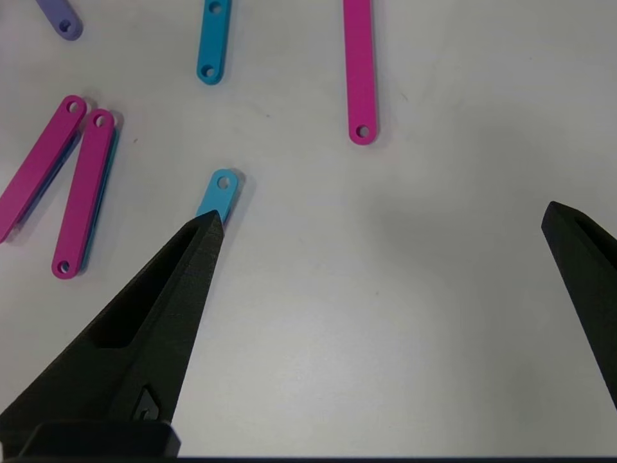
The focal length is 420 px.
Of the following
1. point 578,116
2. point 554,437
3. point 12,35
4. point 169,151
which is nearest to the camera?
point 554,437

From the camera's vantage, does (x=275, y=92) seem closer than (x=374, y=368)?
No

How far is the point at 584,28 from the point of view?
0.949 ft

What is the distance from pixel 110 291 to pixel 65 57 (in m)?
0.192

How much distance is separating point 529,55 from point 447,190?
0.119 meters

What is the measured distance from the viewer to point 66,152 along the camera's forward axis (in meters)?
0.345

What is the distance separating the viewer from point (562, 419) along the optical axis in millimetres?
264

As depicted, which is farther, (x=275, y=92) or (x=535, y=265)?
(x=275, y=92)

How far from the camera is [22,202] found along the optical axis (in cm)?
33.7

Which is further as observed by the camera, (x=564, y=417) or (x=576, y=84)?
(x=576, y=84)

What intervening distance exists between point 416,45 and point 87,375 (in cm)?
31.0

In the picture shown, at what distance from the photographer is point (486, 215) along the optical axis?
0.287 m

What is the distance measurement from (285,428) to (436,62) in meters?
0.287

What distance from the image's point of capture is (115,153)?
0.340 metres

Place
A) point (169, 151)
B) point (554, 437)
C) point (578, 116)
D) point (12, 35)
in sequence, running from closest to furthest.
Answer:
point (554, 437)
point (578, 116)
point (169, 151)
point (12, 35)

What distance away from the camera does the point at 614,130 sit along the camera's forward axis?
278mm

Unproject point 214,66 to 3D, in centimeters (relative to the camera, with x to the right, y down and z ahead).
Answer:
(-7.0, -12.4, 32.5)

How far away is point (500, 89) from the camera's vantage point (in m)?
0.295

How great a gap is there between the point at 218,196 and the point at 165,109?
0.087 meters

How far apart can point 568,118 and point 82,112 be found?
362 mm

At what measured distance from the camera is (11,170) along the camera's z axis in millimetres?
354

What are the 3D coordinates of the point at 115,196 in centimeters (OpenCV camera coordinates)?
(-14.7, -2.7, 33.7)

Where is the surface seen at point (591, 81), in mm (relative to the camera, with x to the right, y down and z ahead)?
(206, -109, 285)
